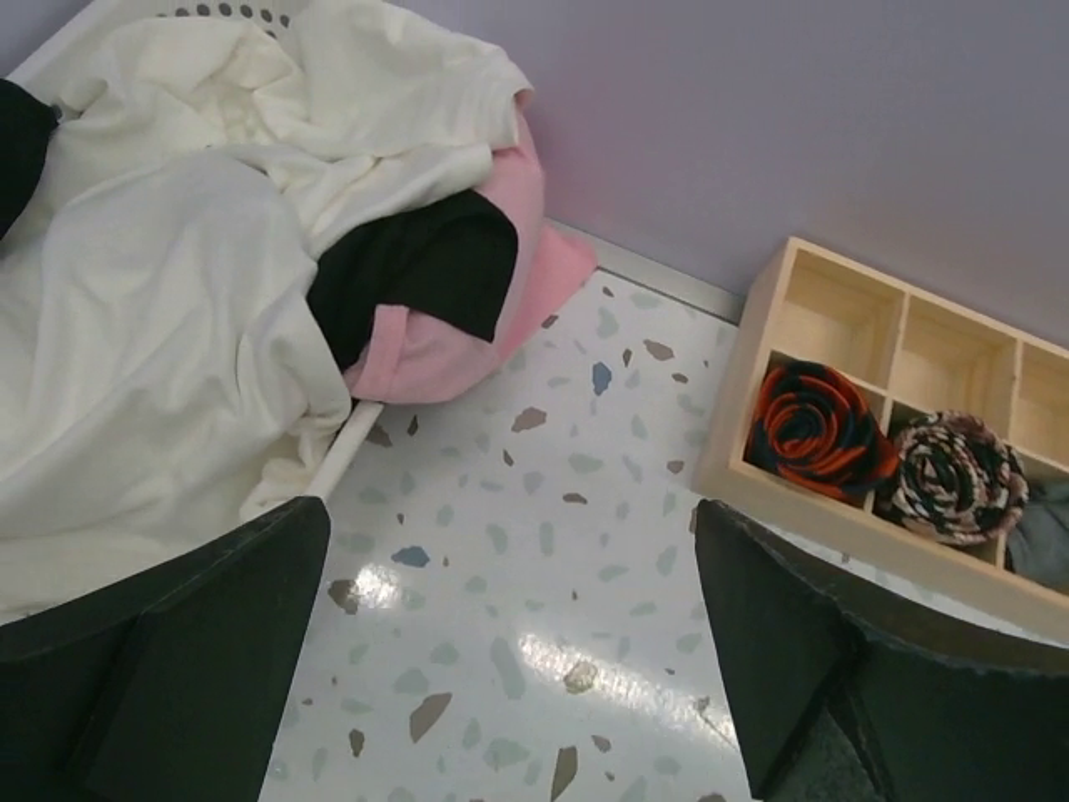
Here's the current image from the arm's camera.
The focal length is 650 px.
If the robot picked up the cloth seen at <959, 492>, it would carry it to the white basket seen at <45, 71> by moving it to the left in the frame.
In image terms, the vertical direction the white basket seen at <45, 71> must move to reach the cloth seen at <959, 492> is down.
